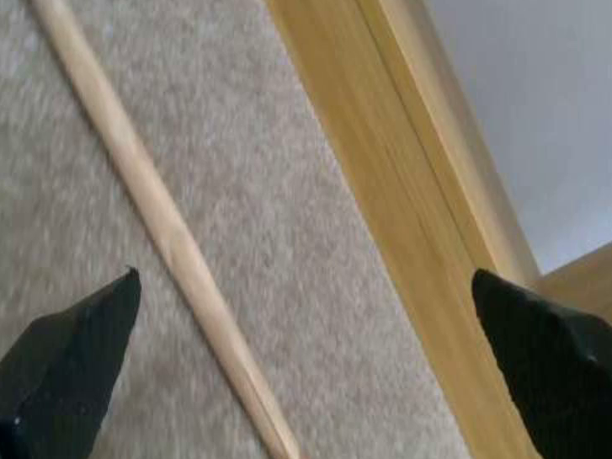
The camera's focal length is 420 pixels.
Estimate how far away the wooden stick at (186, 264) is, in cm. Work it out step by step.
Real size ≈ 1.8 cm
Edges: (171, 273), (202, 256)
Size in the image = √((202 - 171)² + (273 - 256)²) = 35 px
Depth = focal length · real size / size in the image = 420 · 1.8 / 35 = 21.6 cm
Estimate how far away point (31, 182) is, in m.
0.181
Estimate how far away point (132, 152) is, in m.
0.208
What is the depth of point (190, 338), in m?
0.219
